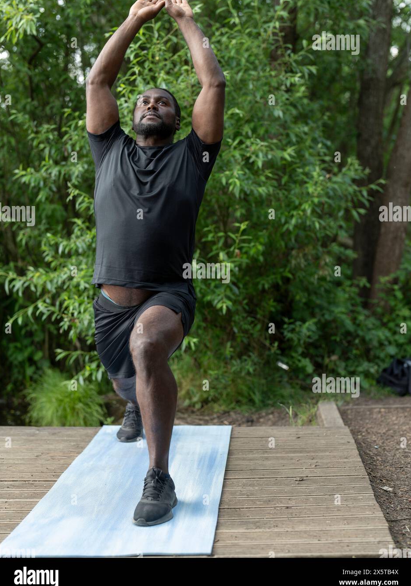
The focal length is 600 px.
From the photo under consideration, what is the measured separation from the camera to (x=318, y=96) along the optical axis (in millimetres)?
6008

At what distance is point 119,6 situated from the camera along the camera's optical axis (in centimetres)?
474

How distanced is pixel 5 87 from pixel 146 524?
3.79 m

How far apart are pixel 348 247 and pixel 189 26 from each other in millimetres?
4217

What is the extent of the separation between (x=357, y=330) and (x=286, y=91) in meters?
2.08

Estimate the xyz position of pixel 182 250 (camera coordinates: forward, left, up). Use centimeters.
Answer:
(255, 10, 18)

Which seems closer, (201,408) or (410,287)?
(201,408)

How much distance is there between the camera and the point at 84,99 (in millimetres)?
4581

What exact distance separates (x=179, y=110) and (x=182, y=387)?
7.84ft

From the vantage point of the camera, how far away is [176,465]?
2710mm

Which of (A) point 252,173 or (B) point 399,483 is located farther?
(A) point 252,173

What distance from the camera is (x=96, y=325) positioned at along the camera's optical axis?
8.85 feet

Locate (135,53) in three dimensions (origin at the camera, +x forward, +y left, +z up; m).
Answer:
(3.79, 0.45, 1.53)

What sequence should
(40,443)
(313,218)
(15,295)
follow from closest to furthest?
(40,443) < (313,218) < (15,295)

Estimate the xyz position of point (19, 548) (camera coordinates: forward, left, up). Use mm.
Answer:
(1960, 612, -842)

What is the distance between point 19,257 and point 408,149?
3.65m

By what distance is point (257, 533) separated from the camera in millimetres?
2065

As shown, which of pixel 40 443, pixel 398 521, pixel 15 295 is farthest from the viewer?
pixel 15 295

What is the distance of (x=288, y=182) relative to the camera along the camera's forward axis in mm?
4268

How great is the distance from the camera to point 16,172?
403 cm

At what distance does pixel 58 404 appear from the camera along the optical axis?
439 centimetres

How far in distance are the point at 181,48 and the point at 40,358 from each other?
9.30ft

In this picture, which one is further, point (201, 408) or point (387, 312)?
point (387, 312)
